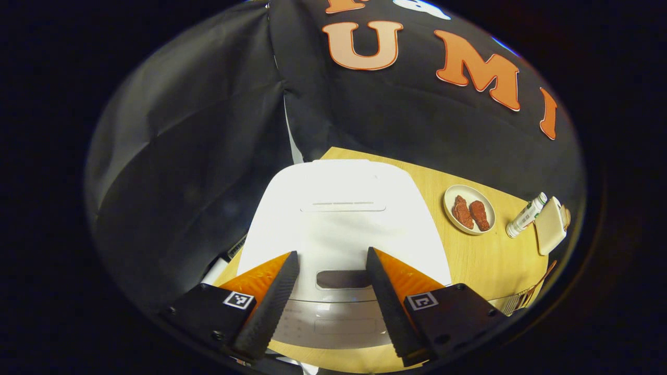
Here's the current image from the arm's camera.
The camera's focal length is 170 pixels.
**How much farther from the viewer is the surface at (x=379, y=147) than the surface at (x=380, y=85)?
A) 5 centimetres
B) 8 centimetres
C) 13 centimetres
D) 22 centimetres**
D

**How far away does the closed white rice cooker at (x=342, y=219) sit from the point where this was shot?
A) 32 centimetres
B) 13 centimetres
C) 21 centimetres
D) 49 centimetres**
C

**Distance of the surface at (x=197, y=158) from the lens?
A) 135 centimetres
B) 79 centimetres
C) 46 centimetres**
C

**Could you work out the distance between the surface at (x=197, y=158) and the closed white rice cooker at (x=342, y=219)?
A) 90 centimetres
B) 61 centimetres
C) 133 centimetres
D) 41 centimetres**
B

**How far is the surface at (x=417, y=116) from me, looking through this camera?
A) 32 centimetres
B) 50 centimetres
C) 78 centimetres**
B

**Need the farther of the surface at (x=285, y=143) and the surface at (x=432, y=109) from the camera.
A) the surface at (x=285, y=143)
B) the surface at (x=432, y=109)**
A

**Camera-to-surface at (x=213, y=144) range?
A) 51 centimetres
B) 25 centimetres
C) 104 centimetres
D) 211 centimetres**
A

